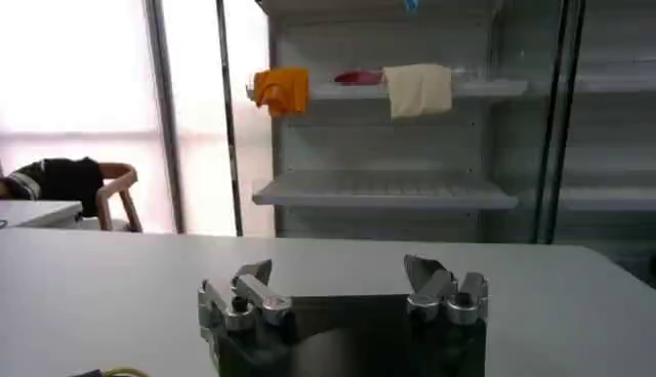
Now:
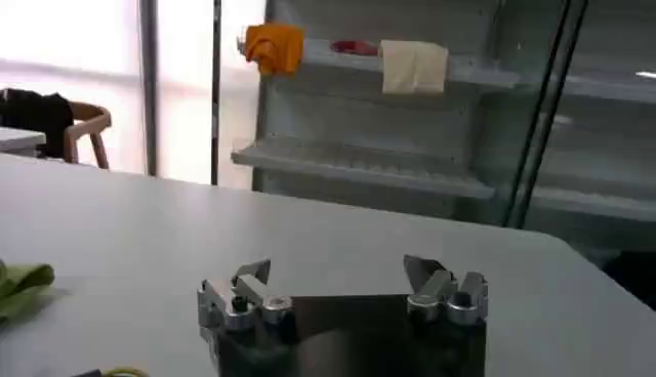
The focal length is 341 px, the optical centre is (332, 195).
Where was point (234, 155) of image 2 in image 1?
[254, 196]
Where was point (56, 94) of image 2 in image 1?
[87, 158]
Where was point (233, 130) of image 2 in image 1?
[251, 173]
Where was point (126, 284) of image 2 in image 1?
[168, 350]
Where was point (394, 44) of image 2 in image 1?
[396, 70]
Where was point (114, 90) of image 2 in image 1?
[137, 147]
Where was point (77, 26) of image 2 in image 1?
[100, 94]
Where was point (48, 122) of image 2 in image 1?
[82, 186]
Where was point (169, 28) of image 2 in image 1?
[182, 83]
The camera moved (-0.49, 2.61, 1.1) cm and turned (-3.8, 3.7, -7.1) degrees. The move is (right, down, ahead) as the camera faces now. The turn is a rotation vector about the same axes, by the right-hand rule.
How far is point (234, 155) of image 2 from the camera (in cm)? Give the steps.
Same point in image 1: (254, 196)
Lens distortion: small
Corrected for the turn = (254, 196) rotated by (3.8, -3.7, 7.1) degrees = (232, 162)
Shift in y = 162 − 155 = 7 px, too small to triangulate
Depth by eye ≈ 120.0 cm
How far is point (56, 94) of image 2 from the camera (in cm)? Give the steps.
Same point in image 1: (87, 158)
Lens distortion: small
Corrected for the turn = (87, 158) rotated by (3.8, -3.7, 7.1) degrees = (57, 99)
Shift in y = 99 − 94 = 5 px, too small to triangulate
Depth by eye ≈ 168.4 cm
